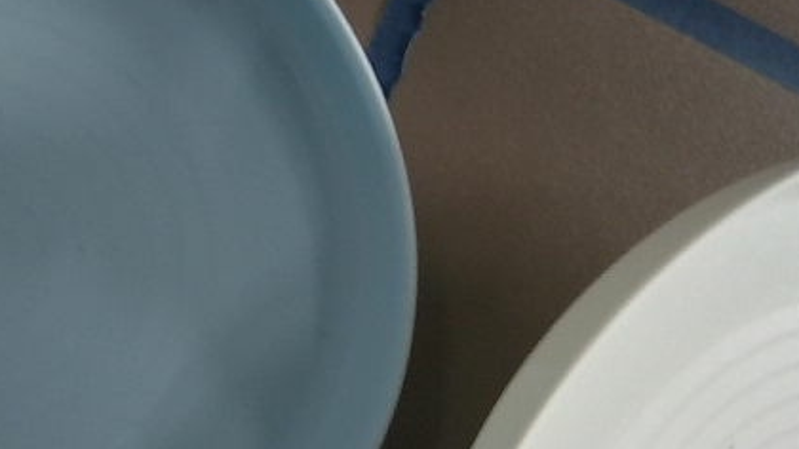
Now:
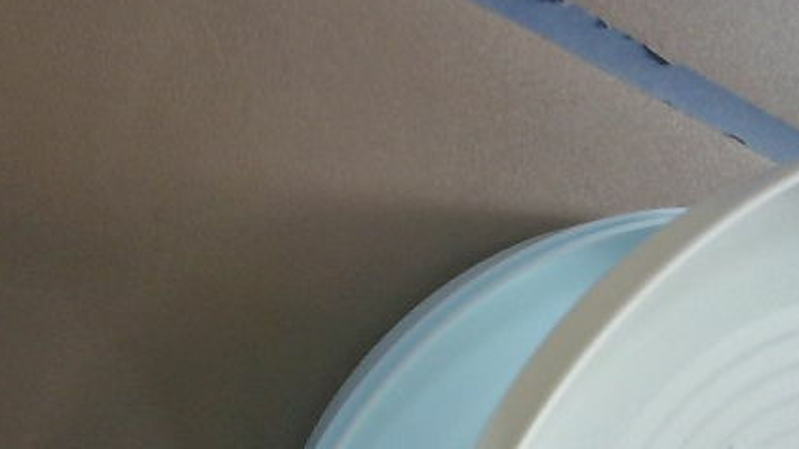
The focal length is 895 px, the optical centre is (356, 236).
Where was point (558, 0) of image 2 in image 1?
out of view
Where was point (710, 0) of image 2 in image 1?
out of view
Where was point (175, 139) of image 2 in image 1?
out of view
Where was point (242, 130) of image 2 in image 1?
out of view
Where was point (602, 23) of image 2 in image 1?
out of view
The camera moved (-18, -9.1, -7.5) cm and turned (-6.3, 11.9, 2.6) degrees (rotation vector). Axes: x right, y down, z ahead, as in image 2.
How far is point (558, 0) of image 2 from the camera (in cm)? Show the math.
Match in image 1: out of view, so can't triangulate
Depth ≈ 19.9 cm
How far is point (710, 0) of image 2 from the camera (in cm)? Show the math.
Match in image 1: out of view, so can't triangulate
Depth ≈ 21.3 cm
